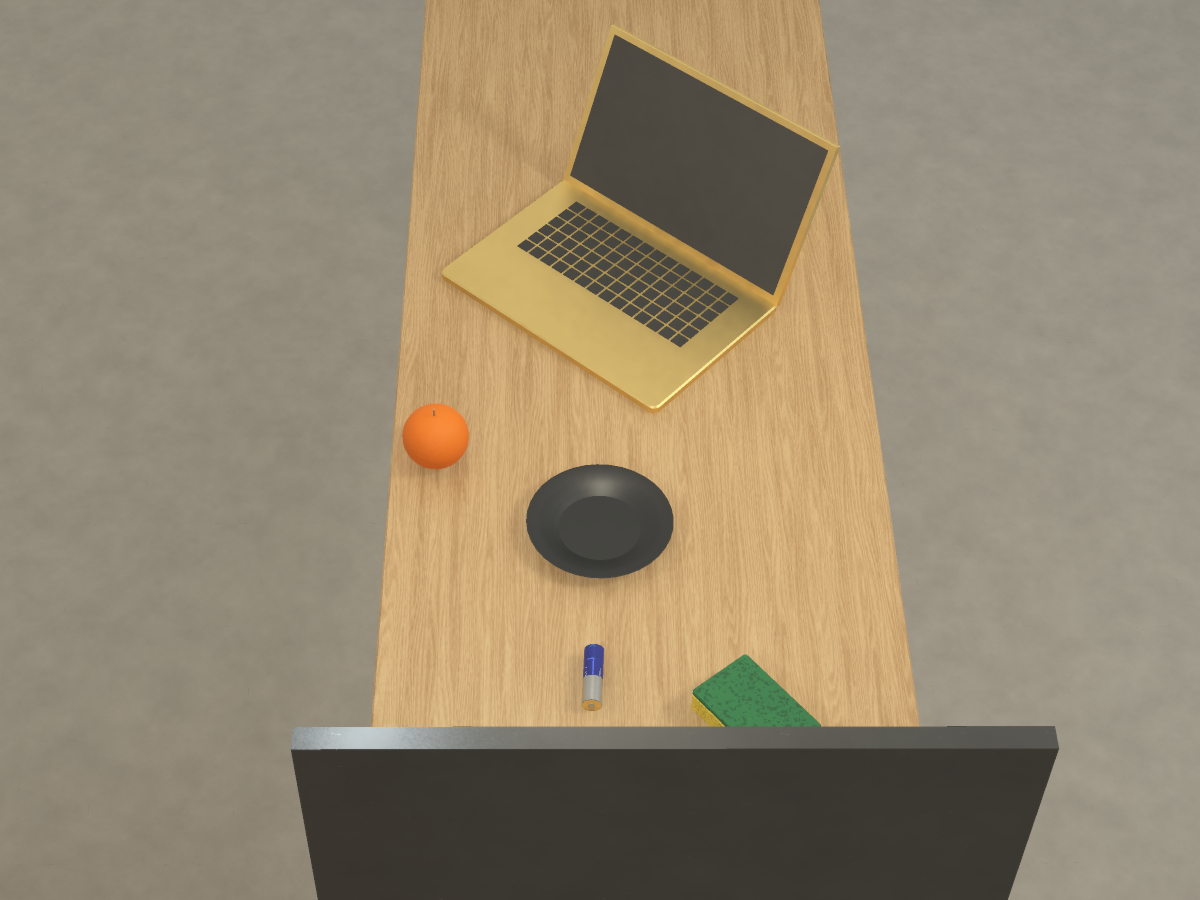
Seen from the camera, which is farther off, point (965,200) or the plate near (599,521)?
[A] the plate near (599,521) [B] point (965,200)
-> B
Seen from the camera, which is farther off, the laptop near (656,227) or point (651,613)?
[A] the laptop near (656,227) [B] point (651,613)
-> A
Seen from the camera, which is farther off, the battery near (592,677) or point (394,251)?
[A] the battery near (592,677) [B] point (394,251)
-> B
